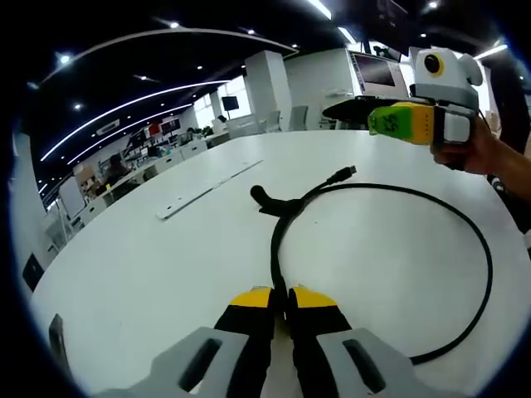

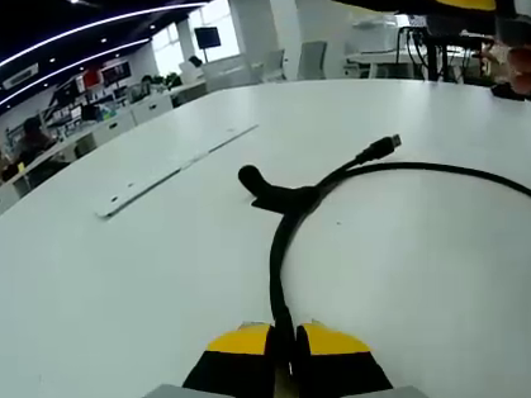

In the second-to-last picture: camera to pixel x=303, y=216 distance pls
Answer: 20.8 centimetres.
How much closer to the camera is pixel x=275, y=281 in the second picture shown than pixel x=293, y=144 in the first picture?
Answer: 41.3 centimetres.
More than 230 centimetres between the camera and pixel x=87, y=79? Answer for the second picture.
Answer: Yes.
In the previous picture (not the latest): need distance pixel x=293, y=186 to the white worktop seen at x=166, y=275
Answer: 22.6 centimetres.
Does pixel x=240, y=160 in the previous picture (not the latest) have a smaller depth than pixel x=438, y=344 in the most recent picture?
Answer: No.
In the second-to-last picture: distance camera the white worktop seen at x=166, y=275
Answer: 15.7 centimetres.
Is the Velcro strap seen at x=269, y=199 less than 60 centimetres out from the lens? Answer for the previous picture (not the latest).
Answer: Yes.
